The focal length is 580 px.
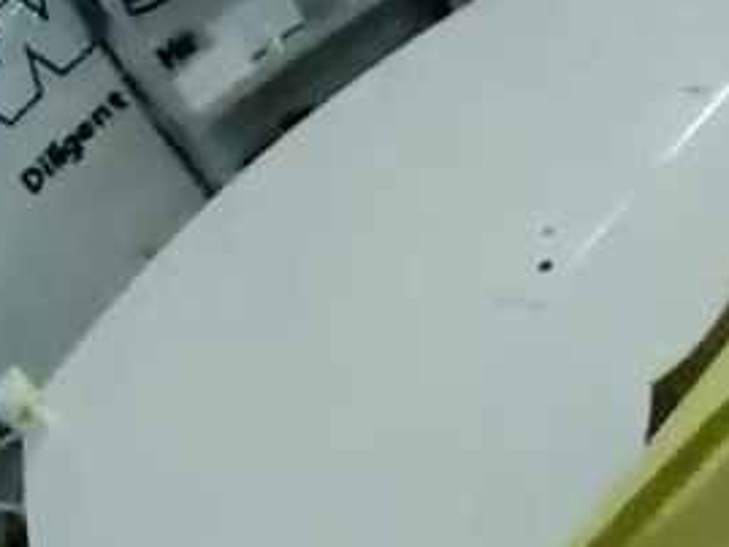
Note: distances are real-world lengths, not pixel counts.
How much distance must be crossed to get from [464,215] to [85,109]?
219.3 cm

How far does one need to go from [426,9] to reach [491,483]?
2820mm

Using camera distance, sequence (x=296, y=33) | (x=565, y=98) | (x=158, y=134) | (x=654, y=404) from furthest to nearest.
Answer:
(x=158, y=134), (x=296, y=33), (x=565, y=98), (x=654, y=404)

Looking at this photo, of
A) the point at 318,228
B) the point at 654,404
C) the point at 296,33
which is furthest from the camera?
the point at 296,33

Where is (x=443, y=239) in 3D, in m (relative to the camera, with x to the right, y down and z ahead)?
(0.058, -0.025, 0.428)

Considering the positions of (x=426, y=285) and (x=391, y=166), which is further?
(x=391, y=166)

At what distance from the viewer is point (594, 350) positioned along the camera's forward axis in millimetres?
280

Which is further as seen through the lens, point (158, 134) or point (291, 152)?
point (158, 134)

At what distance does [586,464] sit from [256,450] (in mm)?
225

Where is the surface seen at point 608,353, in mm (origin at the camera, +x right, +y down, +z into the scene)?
(124, 40, 273)

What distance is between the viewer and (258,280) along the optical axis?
0.549 meters

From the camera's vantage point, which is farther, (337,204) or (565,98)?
(337,204)

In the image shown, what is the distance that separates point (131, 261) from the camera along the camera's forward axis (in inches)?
92.29

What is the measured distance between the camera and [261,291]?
530 mm

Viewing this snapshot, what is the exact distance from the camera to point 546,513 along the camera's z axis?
231 millimetres

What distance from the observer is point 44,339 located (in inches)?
84.91

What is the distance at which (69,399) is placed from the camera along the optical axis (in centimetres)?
64.9

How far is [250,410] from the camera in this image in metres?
0.410

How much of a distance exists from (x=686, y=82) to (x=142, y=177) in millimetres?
2258

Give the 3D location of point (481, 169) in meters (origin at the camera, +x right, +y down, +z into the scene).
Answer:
(0.096, -0.089, 0.477)

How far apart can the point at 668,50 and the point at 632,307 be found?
13.84 inches

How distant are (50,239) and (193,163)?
69.3 centimetres

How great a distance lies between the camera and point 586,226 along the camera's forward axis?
0.355 meters
